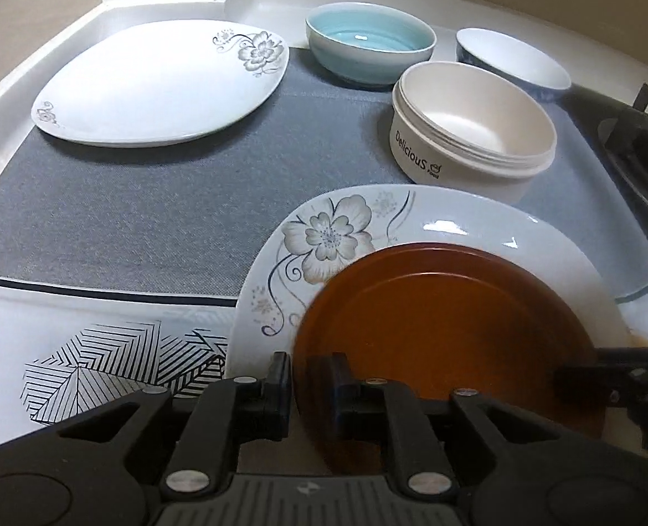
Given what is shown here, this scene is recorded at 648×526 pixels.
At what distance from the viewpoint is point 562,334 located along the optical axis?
0.186 m

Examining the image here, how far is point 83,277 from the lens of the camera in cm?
20.9

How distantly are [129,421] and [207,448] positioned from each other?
0.063 feet

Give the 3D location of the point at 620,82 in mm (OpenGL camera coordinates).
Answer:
(472, 284, -486)

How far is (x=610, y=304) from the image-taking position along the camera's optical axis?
0.630ft

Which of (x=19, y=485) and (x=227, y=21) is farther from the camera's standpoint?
(x=227, y=21)

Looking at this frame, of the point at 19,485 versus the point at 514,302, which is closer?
the point at 19,485

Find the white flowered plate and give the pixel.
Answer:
(462,219)

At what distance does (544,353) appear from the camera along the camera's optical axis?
184mm

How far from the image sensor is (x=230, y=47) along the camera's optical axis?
35.6cm

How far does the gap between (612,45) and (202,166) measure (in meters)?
0.638

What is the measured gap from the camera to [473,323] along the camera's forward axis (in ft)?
0.641

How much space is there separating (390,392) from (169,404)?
0.053 m

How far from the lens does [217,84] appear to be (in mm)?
329

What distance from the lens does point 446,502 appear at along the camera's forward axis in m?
0.056

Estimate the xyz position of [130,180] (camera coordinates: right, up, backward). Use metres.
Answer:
(-0.132, 0.057, -0.257)

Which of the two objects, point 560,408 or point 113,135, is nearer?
point 560,408

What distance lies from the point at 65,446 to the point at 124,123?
0.287 meters
